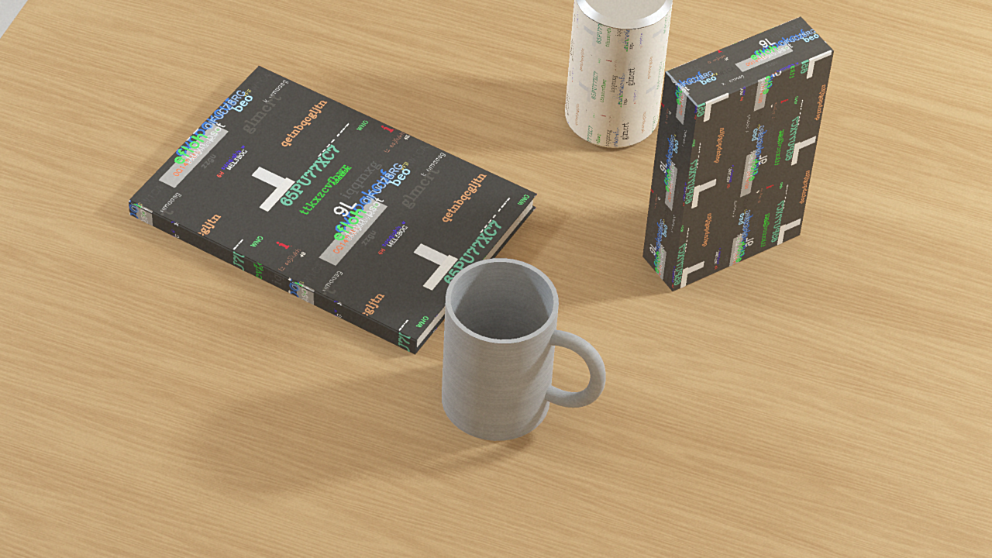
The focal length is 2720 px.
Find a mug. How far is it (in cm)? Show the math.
Location: (507, 370)
Endpoints: (467, 267), (540, 421)
Size in the image = sqrt((540 - 467)**2 + (421 - 267)**2) = 170 px
True size ~ 11.3 cm
Depth = focal length * true size / size in the image = 2720 * 11.3 / 170 = 180.8 cm
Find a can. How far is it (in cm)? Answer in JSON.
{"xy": [616, 70], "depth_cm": 184.6}
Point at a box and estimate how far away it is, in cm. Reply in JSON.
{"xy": [735, 152], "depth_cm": 174.7}
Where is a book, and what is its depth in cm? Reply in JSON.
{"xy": [332, 206], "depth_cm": 184.0}
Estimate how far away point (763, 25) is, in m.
1.997
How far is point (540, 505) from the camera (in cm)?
169.8
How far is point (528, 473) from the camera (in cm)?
171.4
